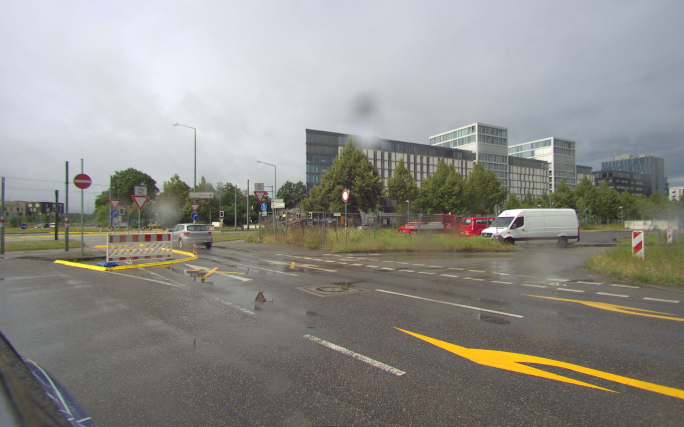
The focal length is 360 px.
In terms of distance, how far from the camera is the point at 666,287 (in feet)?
26.3

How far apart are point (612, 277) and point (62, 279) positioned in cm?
1476

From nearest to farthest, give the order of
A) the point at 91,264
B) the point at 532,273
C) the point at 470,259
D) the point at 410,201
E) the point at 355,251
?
the point at 91,264
the point at 355,251
the point at 470,259
the point at 532,273
the point at 410,201

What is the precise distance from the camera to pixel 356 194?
170 ft

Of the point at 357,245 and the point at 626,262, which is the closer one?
the point at 626,262

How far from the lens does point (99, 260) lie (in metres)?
13.6

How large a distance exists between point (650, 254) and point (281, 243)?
54.7 feet

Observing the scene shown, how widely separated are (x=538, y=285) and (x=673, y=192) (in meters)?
15.0

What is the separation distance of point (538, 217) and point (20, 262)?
88.9 ft

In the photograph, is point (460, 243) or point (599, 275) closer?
point (599, 275)

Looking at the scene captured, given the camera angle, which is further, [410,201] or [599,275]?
[410,201]

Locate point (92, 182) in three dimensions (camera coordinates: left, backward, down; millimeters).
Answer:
(9886, -14416, -1170)

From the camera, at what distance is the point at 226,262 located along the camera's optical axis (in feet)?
44.1

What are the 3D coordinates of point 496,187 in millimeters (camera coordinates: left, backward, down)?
(-30954, -68719, -4674)

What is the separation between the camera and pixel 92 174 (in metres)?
14.2

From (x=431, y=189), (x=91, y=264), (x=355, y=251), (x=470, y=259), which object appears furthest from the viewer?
(x=431, y=189)

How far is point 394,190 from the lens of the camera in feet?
195

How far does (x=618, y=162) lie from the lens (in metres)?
10.2

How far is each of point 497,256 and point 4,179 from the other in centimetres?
2554

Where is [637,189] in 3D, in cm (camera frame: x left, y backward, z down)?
(-835, -987, -62)

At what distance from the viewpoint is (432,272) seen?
10.8 metres

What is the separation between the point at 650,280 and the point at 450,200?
54.9m

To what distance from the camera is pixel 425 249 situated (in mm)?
18822
